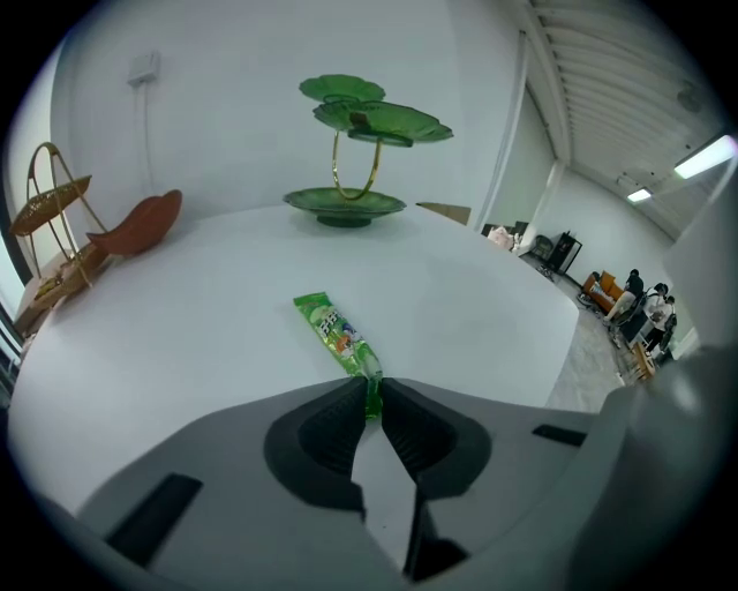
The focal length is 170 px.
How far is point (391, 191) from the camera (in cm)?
73.5
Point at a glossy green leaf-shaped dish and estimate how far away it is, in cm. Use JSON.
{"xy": [324, 202], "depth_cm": 38.4}
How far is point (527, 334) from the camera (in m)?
0.161
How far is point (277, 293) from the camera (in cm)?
16.6
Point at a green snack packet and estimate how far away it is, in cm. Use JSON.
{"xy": [347, 345], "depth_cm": 12.5}
